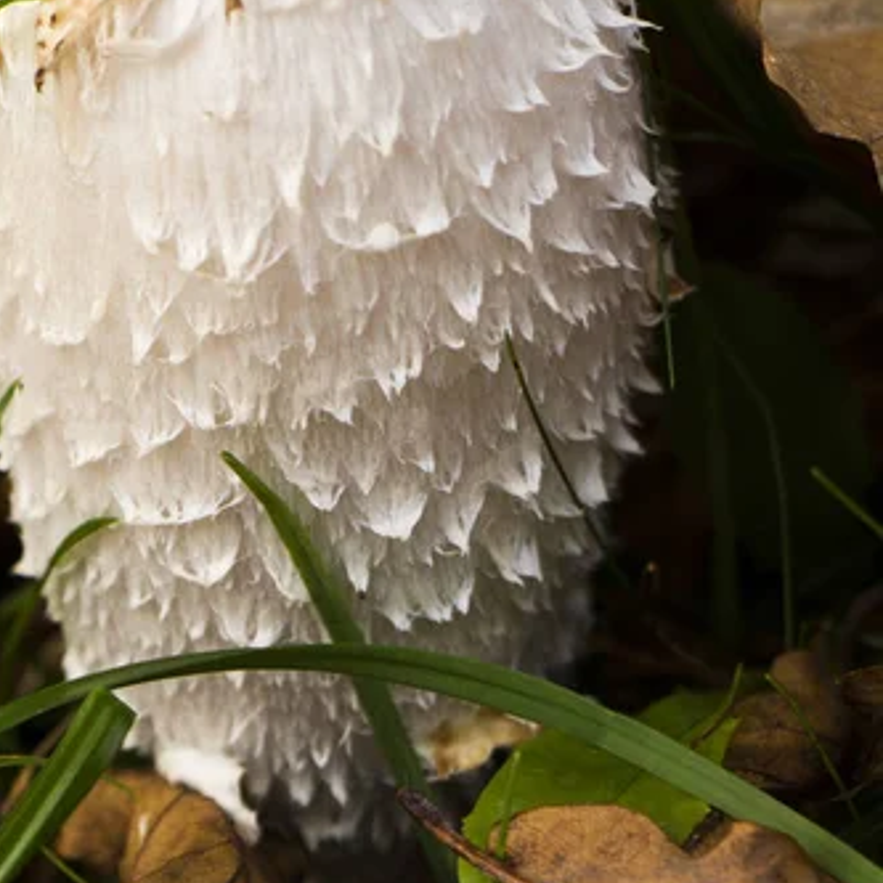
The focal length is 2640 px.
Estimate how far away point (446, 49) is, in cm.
22.2
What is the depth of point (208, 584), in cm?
23.9
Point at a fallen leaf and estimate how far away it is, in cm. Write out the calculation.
Position in the image: (597, 780)
Opposite edges: (465, 831), (735, 722)
Span in pixels = √((735 - 465)² + (831 - 722)²) = 291 px
True span ≈ 2.6 cm
Distance from the camera = focal length · true span / span in pixels = 2640 · 2.6 / 291 = 23.6 cm
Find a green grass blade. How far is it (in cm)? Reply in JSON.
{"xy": [348, 635], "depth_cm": 23.7}
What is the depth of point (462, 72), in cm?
22.3
